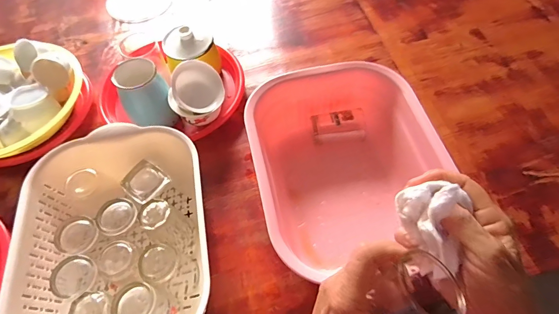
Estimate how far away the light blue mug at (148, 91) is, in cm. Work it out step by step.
Opposite edges: (129, 58), (159, 125)
True size: about 11.6 cm
Apparent size = sqrt((159 - 129)^2 + (125 - 58)^2) = 73 px
Focal length: about 350 px
Depth = focal length * true size / apparent size = 350 * 11.6 / 73 = 55.6 cm
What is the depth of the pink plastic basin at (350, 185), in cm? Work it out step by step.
Opposite edges: (293, 71), (390, 239)
True size: about 27.1 cm
Apparent size = sqrt((390 - 293)^2 + (239 - 71)^2) = 194 px
Depth = focal length * true size / apparent size = 350 * 27.1 / 194 = 48.9 cm
